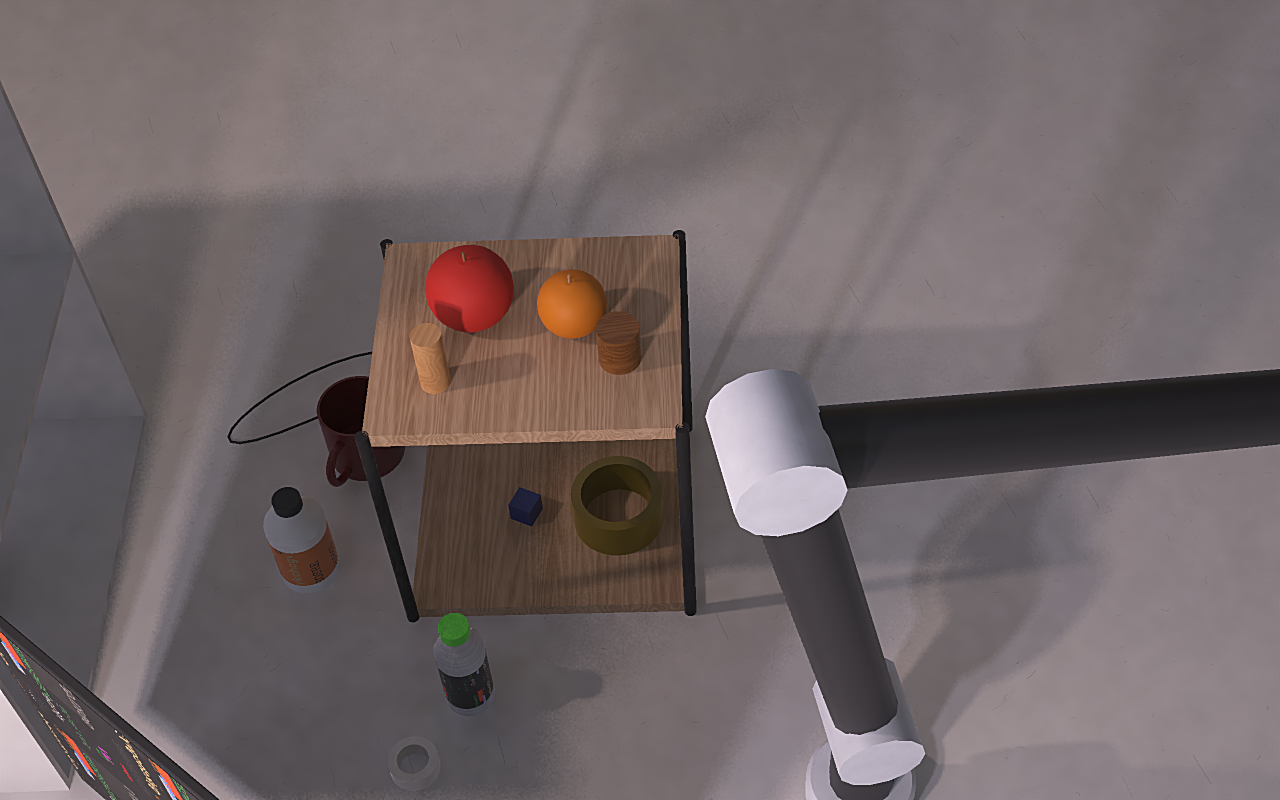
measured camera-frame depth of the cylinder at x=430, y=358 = 1.6 meters
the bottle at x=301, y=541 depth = 1.8 meters
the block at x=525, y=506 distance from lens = 1.9 meters
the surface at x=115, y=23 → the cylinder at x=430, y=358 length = 1.2 meters
